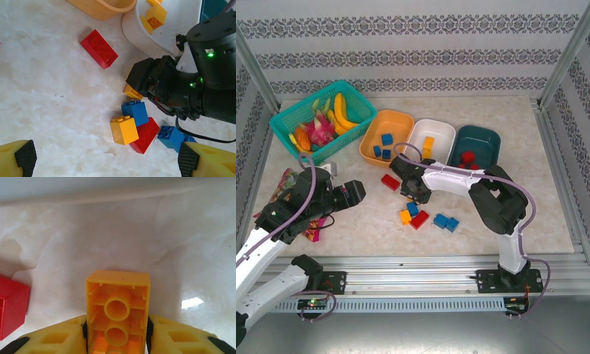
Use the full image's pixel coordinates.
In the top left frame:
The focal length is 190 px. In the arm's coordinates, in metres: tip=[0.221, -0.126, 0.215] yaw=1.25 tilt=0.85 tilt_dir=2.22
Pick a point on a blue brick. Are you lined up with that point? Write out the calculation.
Blue brick: pixel (135, 112)
Spot straight below the gripper: (29, 131)
Error right in the image ~ 0.167 m
Error up in the image ~ 0.032 m
Image right, in the arm's axes = (cos(yaw), sin(yaw)) = (cos(1.25), sin(1.25)) = (0.315, 0.949)
Image up, in the arm's axes = (-sin(yaw), cos(yaw)) = (-0.949, 0.315)
Move = error right * image right + error up * image up = 0.167 * (0.315, 0.949) + 0.032 * (-0.949, 0.315) = (0.022, 0.169) m
Goal = tip + move = (0.221, -0.126) + (0.022, 0.169) = (0.243, 0.043) m
Distance to move = sqrt(0.022**2 + 0.169**2) = 0.170 m
Lined up (within 0.02 m)? 0.170 >= 0.02, so no
